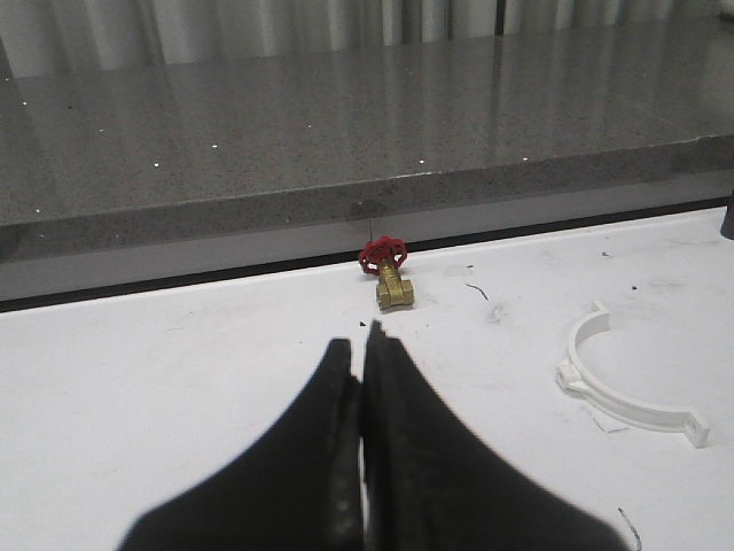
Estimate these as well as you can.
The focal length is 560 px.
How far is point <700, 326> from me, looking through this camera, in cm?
50.5cm.
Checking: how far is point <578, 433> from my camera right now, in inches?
16.3in.
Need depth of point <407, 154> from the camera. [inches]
25.2in.
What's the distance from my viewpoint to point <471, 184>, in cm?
60.6cm.
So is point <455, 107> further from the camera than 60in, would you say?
No.
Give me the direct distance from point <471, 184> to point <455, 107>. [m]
0.211m.
